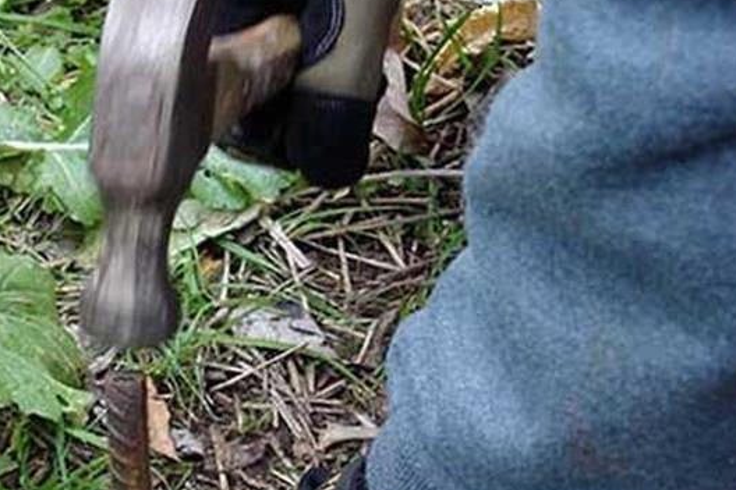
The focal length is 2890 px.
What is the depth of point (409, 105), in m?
1.327
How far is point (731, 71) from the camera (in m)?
0.842
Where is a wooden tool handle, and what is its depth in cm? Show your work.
Location: (253, 68)
Endpoints: (212, 138), (292, 16)
Apparent size = sqrt((292 - 212)**2 + (138 - 16)**2) = 146 px
Real size ~ 5.6 cm
Distance = focal length * real size / apparent size = 2890 * 5.6 / 146 = 110.8 cm
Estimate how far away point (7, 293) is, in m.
1.177
